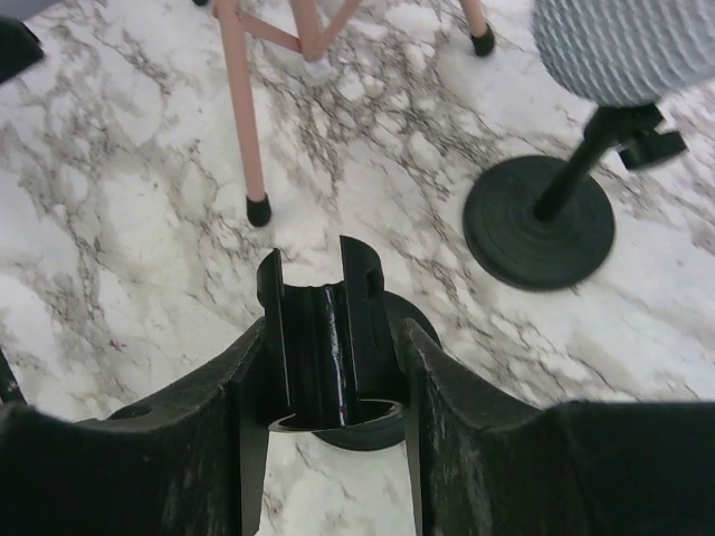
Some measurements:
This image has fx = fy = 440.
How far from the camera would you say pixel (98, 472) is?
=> 5.0 centimeters.
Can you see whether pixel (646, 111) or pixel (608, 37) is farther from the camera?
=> Pixel (646, 111).
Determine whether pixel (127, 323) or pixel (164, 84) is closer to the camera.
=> Pixel (127, 323).
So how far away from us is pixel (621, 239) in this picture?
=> 33.5 centimeters.
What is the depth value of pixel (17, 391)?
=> 32.8 centimeters.
